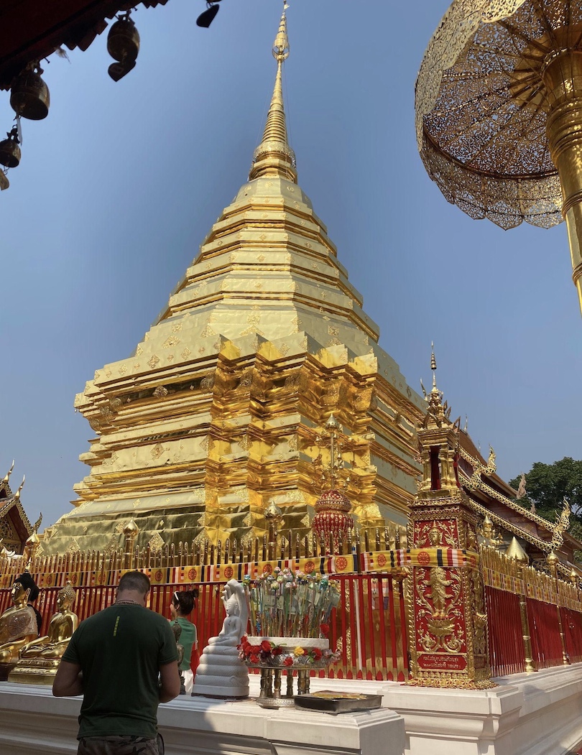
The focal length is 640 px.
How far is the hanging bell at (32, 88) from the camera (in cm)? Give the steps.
Opposite edges: (34, 63), (34, 120)
Actual size ≈ 38.5 cm
Size in the image = 120 − 63 = 57 px
Distance = focal length × actual size ÷ size in the image = 640 × 38.5 ÷ 57 = 432.3 cm
